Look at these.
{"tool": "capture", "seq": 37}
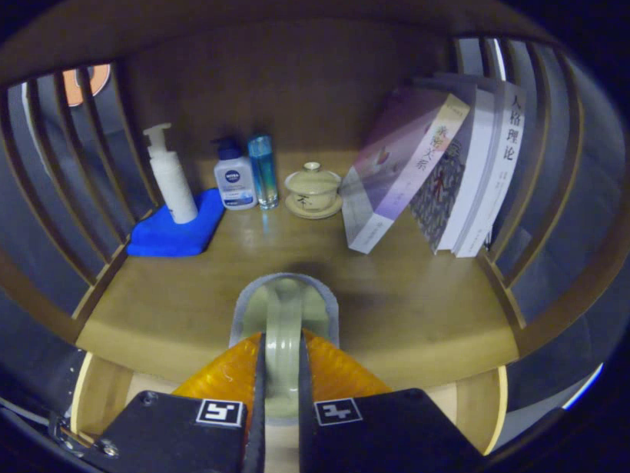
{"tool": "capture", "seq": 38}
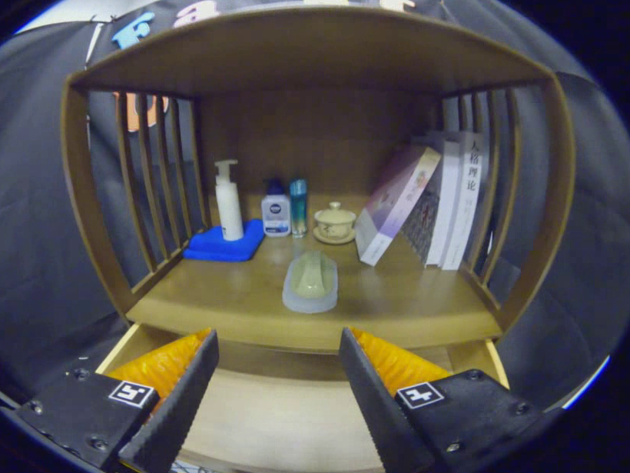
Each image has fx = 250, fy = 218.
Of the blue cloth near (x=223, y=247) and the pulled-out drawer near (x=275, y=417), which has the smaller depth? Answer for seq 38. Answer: pulled-out drawer
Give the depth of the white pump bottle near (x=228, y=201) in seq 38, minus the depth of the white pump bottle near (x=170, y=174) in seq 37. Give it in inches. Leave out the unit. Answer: 6.1
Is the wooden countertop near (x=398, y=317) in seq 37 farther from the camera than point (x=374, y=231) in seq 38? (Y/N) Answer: N
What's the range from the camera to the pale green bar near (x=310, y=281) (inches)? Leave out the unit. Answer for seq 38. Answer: 12.3
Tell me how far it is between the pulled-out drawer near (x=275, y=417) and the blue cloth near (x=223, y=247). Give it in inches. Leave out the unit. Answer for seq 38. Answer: 13.8
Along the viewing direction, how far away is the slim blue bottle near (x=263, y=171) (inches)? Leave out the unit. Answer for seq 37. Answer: 14.1
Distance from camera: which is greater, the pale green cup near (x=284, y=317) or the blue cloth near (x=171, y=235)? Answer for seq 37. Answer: blue cloth
